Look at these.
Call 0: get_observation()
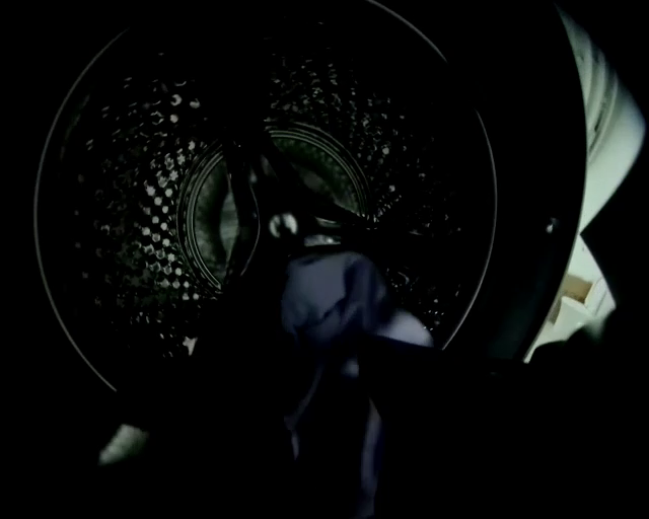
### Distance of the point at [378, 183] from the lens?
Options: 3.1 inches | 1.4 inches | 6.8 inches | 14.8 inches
14.8 inches

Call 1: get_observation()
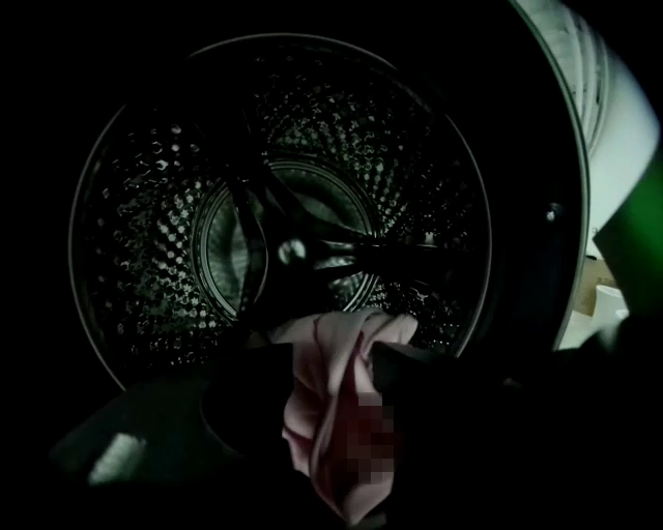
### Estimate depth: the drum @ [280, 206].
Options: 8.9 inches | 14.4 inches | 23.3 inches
14.4 inches

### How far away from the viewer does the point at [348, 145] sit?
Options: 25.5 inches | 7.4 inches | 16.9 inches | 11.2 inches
11.2 inches

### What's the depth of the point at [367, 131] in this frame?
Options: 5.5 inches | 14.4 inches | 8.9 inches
8.9 inches

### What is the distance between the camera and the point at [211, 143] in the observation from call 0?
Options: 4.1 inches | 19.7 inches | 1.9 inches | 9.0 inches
9.0 inches

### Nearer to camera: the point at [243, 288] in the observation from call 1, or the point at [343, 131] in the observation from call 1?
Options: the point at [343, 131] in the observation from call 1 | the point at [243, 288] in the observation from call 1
the point at [343, 131] in the observation from call 1

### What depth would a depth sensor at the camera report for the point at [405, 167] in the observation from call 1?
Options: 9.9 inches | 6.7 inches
9.9 inches

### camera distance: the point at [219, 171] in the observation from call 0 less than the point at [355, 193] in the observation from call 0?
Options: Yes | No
Yes

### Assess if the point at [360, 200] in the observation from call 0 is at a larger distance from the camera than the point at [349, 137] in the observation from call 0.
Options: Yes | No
Yes

